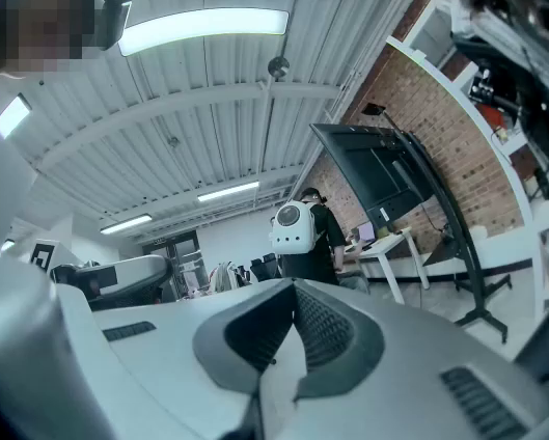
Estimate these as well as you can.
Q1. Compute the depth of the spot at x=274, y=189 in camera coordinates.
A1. 4.27 meters

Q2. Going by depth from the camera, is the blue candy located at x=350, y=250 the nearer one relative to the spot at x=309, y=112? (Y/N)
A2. can't see any blue candy

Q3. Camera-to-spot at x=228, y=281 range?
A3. 1.63 meters

